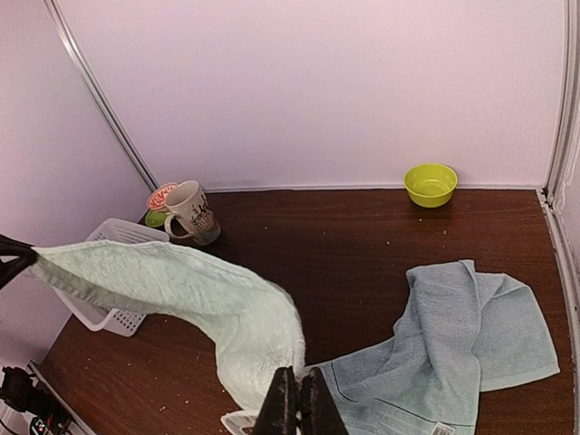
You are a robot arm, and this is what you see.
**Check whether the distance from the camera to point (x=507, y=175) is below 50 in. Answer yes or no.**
Yes.

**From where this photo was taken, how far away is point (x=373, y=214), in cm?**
63.4 cm.

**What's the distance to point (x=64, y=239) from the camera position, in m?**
It's roughly 0.722 m from the lens.

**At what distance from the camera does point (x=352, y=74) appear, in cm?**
Its depth is about 55.3 cm.

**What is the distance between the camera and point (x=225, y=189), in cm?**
I'd estimate 89.0 cm.

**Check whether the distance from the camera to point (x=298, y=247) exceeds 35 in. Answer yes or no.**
No.

